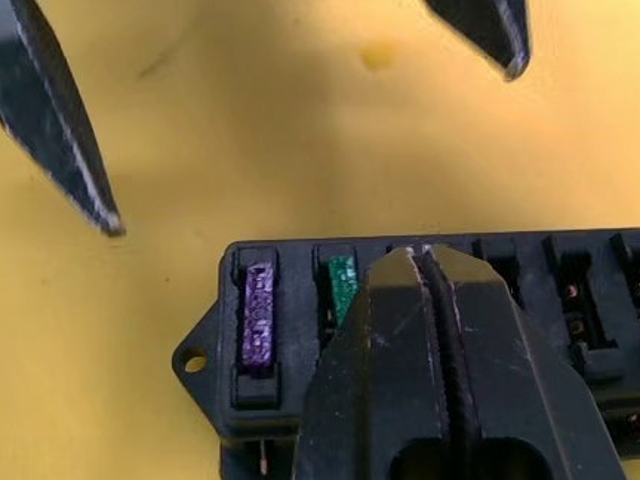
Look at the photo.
What's the camera depth reading for the surface at column 605, row 331?
111 millimeters
Which lies at the greater depth: the surface at column 323, row 15 or the surface at column 261, row 294?
the surface at column 323, row 15
Distance of the surface at column 295, row 46 relative to the surface at column 323, row 15?
15 millimeters
Report the point-to-point distance between the surface at column 261, row 294 and the surface at column 605, row 331.
68 millimeters
